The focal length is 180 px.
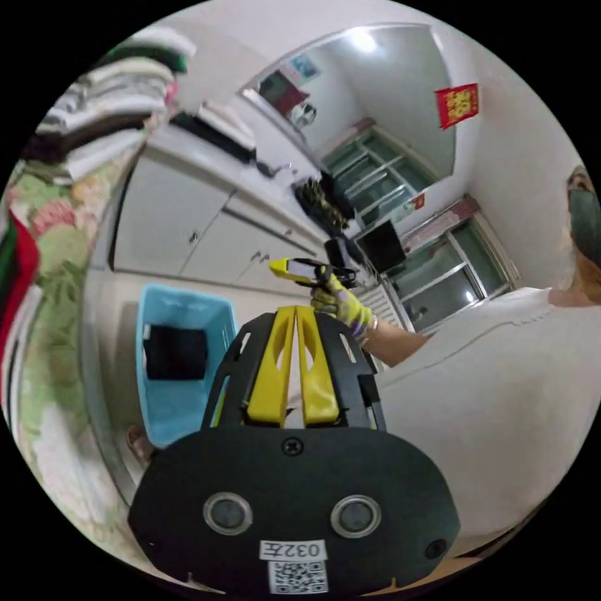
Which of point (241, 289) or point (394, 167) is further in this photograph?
point (394, 167)

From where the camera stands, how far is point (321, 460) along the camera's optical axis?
0.040m

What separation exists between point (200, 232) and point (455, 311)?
10.981ft

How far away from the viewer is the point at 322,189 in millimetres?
1052

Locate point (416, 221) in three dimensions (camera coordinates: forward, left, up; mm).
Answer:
(2271, -1761, 1216)

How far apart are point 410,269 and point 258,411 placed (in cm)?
328.5

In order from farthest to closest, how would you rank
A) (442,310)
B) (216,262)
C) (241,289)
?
(442,310), (241,289), (216,262)

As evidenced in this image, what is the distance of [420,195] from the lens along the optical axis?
1.741 meters

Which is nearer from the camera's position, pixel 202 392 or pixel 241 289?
pixel 202 392

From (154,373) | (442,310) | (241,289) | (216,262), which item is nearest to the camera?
(154,373)

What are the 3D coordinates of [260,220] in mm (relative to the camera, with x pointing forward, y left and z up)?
(902, 216, 430)

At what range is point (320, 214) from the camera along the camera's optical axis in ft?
3.640

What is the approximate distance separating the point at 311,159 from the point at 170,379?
5.445 feet

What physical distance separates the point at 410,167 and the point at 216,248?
3.350 meters

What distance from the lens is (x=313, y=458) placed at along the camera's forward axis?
4.1 cm

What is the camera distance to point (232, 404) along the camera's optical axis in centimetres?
6.2

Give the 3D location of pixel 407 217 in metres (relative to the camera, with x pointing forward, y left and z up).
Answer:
(2.124, -1.497, 1.182)

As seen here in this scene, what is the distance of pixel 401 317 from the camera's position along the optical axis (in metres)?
2.600

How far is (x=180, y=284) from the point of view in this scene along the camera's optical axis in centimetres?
108.7

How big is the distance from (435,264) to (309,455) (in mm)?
3310

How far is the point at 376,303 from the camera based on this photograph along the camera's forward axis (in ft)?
8.893

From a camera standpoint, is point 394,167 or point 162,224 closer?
point 162,224

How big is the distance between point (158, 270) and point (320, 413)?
1.275 meters
